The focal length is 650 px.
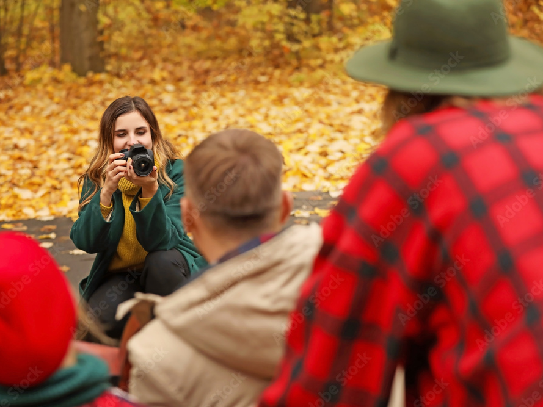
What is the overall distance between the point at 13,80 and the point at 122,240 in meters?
9.68

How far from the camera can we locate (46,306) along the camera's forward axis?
4.66 feet

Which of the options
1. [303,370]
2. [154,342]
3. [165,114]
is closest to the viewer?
[303,370]

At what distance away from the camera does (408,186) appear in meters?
1.16

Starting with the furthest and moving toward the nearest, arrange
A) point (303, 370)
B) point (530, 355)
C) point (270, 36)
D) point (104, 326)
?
point (270, 36) → point (104, 326) → point (303, 370) → point (530, 355)

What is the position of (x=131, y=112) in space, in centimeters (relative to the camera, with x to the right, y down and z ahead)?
(-69, -44, 315)

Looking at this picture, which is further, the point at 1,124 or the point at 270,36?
the point at 270,36

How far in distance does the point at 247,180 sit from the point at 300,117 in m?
6.75

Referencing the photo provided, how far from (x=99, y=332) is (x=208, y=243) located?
3.50ft

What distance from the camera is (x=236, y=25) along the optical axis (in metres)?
13.1

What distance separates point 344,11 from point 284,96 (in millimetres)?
2998

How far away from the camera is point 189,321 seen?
158 cm

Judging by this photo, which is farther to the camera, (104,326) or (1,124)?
(1,124)

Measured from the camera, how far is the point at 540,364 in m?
1.06

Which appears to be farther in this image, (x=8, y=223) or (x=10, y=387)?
(x=8, y=223)

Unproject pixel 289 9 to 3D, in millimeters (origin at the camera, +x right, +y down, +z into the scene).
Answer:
(317, -3364, 11195)

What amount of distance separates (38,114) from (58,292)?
8.79 m

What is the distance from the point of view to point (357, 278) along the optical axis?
123 cm

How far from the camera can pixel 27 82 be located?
1123 cm

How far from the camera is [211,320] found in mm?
1567

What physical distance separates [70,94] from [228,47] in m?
3.37

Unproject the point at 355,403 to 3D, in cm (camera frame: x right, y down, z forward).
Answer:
(17, 40, 130)

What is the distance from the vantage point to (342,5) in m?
11.5
